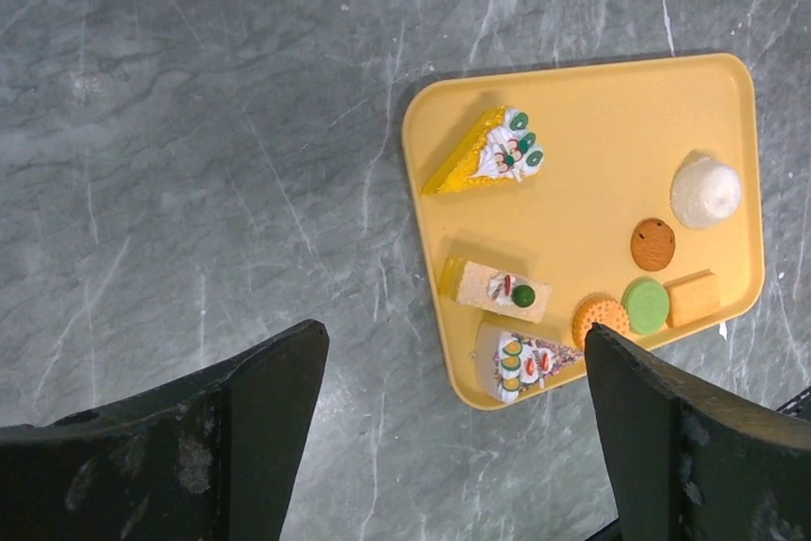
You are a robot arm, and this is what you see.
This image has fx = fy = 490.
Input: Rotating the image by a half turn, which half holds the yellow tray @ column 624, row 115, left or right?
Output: left
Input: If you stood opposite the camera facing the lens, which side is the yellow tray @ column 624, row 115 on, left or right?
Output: left
